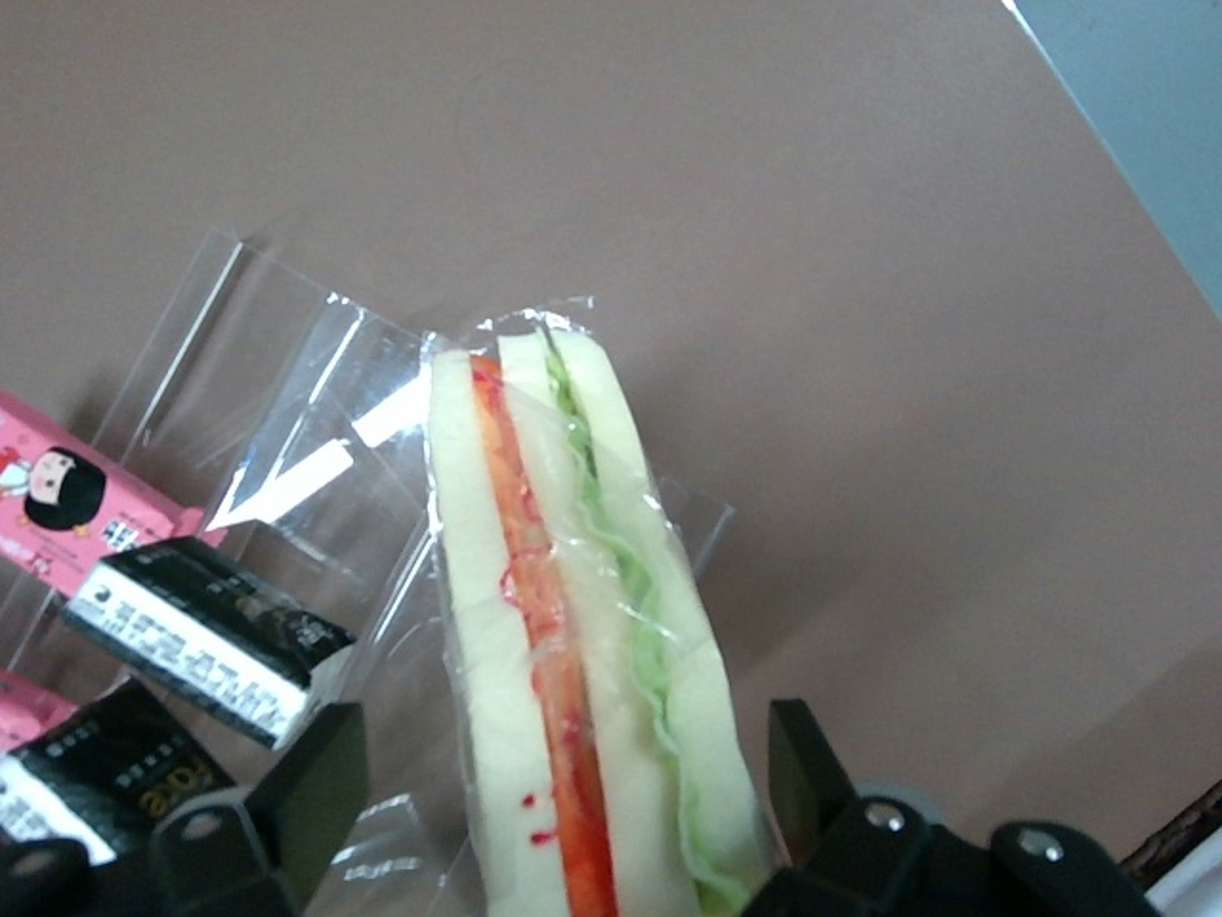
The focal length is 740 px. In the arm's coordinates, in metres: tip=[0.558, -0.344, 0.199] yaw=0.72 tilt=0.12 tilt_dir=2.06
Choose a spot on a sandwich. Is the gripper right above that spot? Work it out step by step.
Sandwich: at (613, 803)
Going straight down, the gripper lands at: (573, 712)
Error right in the picture ≈ 0.008 m
Error up in the picture ≈ -0.006 m
Picture right, in the arm's axes = (cos(yaw), sin(yaw)) = (cos(0.72), sin(0.72)) = (0.752, 0.659)
Picture up, in the arm's axes = (-sin(yaw), cos(yaw)) = (-0.659, 0.752)
Move = error right × picture right + error up × picture up = 0.008 × (0.752, 0.659) + (-0.006) × (-0.659, 0.752) = (0.010, 0.001) m
Target = tip + move = (0.558, -0.344) + (0.010, 0.001) = (0.568, -0.343) m
Distance to move = √(0.010² + 0.001²) = 0.010 m
Lined up (within 0.02 m)? 0.010 < 0.02, so yes
